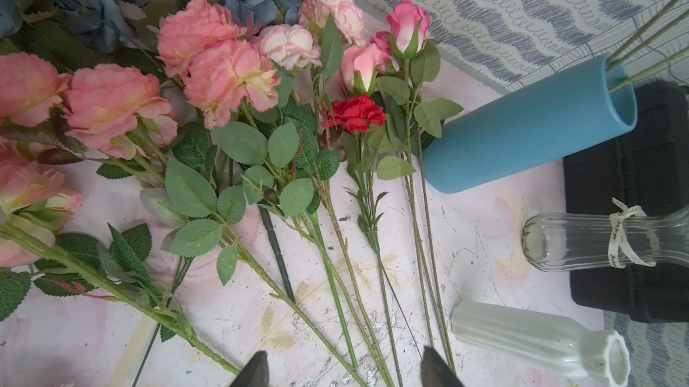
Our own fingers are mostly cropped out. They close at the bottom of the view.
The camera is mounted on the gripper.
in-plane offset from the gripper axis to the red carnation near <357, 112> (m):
0.014 right; 0.048 up
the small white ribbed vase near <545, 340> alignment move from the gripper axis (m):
0.217 right; 0.157 down
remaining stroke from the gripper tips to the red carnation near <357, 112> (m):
0.253
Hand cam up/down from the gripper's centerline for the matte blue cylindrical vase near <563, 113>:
up
